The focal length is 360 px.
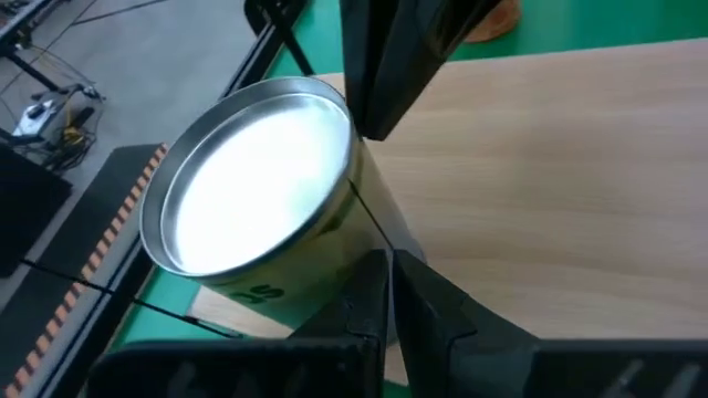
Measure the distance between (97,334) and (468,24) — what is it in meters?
0.322

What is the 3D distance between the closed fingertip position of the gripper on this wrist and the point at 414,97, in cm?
5.6

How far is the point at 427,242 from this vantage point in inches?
6.75

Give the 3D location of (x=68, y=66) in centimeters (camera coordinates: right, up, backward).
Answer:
(-252.4, 118.4, -309.3)

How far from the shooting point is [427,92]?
8.91 inches

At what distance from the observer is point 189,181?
0.119m

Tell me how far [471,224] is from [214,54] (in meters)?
2.755

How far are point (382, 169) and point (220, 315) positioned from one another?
0.120 meters

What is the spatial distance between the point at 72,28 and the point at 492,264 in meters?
5.476

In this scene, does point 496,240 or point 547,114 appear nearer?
point 496,240

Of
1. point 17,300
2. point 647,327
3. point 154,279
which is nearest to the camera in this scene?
point 647,327

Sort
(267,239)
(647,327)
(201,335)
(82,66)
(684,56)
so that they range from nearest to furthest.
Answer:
(267,239) < (647,327) < (684,56) < (201,335) < (82,66)

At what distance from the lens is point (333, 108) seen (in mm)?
106

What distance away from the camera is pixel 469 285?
0.504 feet

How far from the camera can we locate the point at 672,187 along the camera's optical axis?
0.146 m

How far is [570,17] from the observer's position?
281 millimetres

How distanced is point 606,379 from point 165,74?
309.7cm

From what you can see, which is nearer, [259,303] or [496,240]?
[259,303]

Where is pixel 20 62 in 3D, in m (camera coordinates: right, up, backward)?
(-2.491, 1.036, -2.629)

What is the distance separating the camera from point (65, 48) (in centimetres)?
377.5

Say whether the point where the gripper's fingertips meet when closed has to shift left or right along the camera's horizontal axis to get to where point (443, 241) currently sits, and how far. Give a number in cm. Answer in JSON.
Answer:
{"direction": "right", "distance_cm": 3.0}

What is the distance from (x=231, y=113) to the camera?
0.401 ft

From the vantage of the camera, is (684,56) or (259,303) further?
(684,56)

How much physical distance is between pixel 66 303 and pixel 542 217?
217.2cm

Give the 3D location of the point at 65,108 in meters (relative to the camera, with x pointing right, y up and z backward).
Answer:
(-2.182, 0.701, -2.654)

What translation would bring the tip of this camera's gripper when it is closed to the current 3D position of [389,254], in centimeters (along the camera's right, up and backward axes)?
(0.1, 0.2, -0.7)

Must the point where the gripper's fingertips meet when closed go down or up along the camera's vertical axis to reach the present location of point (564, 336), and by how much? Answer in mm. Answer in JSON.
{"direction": "down", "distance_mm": 31}
